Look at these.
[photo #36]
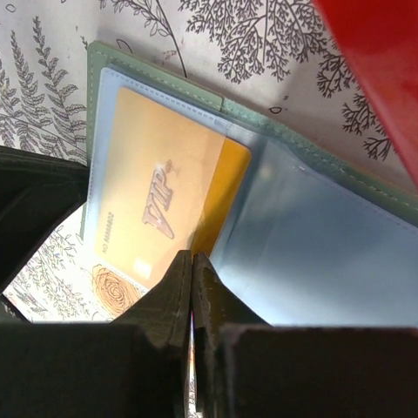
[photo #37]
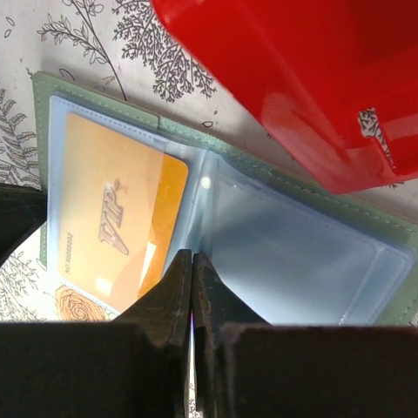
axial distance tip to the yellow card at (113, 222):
1.9 cm
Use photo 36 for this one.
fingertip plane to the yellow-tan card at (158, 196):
1.8 cm
